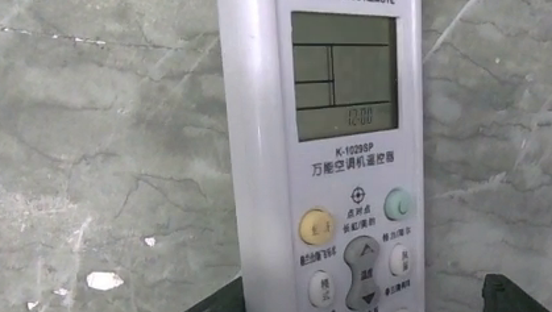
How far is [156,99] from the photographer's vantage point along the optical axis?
0.486 ft

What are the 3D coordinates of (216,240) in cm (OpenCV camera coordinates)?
(-1.5, 2.2, 15.3)

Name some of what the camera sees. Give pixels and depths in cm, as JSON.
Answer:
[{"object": "remote control", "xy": [345, 229], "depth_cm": 12.4}]

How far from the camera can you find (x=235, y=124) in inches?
4.55

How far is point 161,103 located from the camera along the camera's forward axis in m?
0.148

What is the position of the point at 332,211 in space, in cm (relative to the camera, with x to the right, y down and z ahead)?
(1.2, 1.2, 12.1)

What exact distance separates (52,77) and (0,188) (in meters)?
0.030

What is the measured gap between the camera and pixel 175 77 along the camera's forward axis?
0.148 metres

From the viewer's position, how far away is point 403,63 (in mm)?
130

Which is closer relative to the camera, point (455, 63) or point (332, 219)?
point (332, 219)

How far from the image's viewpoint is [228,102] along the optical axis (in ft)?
0.382

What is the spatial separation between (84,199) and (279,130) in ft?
0.207

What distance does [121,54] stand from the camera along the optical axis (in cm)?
14.7

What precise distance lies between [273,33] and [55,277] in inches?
3.45

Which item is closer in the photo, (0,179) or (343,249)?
(343,249)

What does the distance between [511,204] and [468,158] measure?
19mm

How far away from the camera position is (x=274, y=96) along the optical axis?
0.111m

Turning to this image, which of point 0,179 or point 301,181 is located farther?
point 0,179
